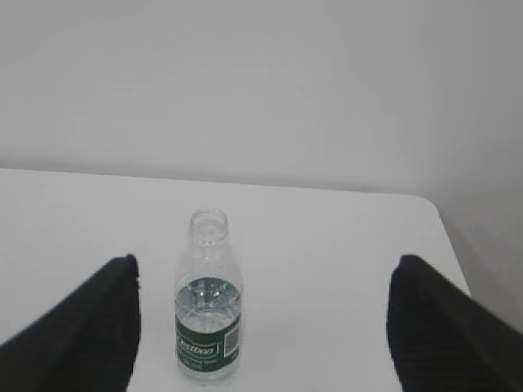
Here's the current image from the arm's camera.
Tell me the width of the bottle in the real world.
2.1 in
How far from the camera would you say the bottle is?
15.4 in
